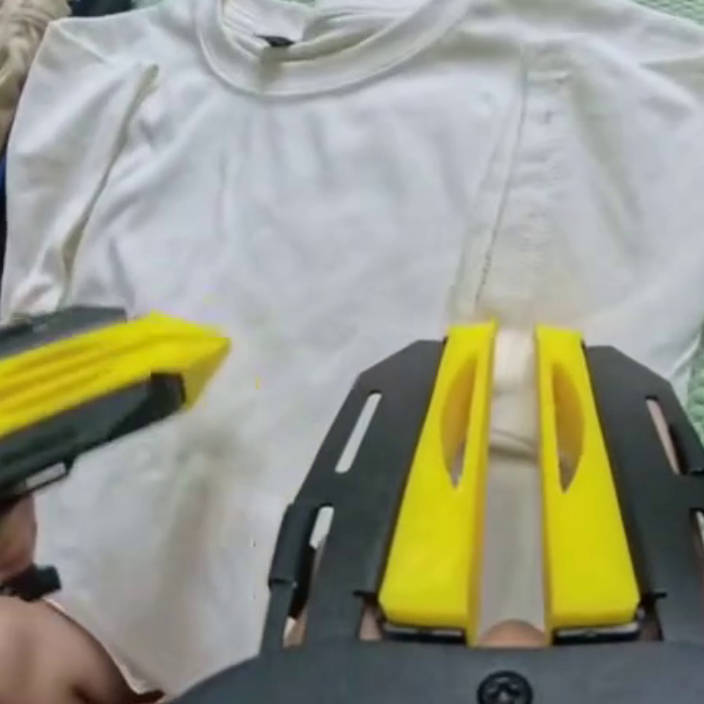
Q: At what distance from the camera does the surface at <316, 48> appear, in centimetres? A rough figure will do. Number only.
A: 27
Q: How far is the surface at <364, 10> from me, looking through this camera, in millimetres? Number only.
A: 252
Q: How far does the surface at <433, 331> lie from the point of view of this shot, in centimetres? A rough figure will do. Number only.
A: 23
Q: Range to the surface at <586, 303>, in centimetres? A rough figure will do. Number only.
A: 19
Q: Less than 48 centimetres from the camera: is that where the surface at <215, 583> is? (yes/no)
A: yes
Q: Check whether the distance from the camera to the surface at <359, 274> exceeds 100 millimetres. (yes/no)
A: yes
